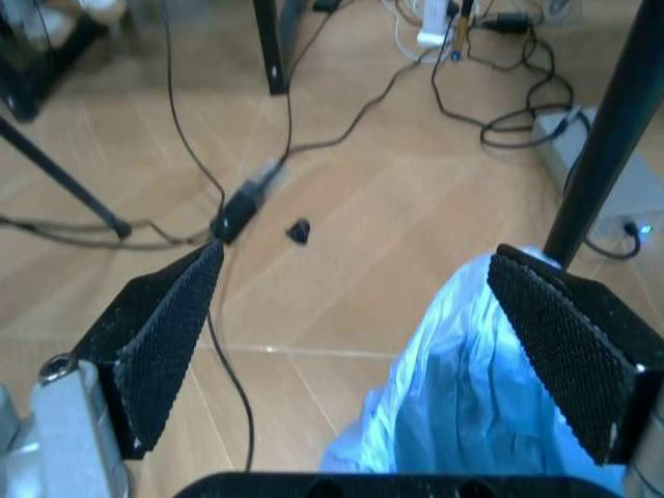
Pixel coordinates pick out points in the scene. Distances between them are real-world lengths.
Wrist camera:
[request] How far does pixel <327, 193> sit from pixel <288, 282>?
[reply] 199 mm
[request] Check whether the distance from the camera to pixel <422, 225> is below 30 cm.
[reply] no
